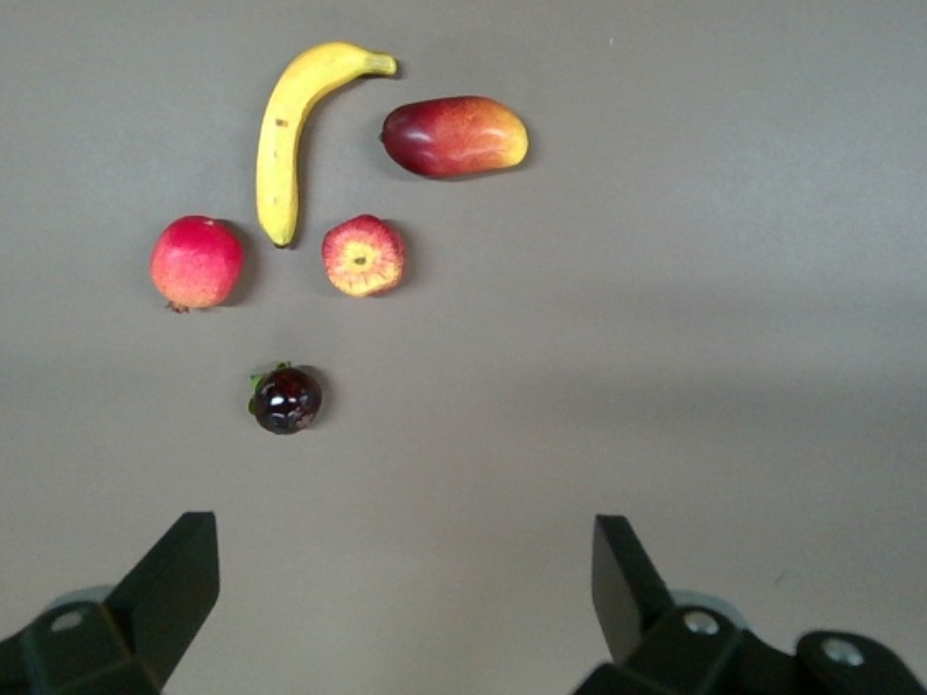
Find the offset of the plain pinkish-red round fruit @ (196, 259) from the fingertip point, expressed in the gripper frame.
Left: 197 mm / up: 69 mm / forward: 372 mm
displacement to the fruit group @ (451, 135), fingertip origin, gripper axes
Right: 15 mm / up: 170 mm / forward: 374 mm
